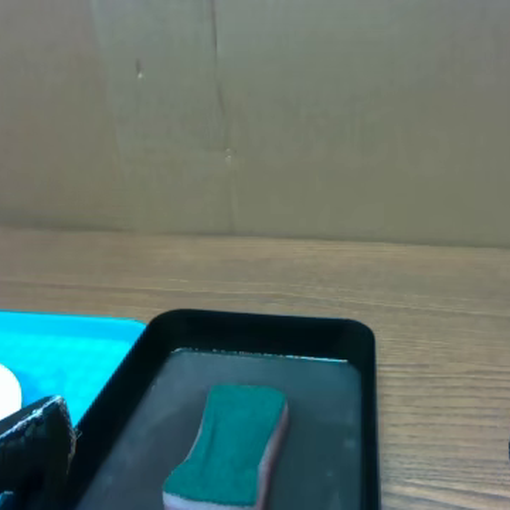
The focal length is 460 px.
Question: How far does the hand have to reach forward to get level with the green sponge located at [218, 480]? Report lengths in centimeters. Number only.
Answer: 10.9

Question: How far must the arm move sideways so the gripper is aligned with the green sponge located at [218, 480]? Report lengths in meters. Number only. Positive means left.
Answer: 0.040

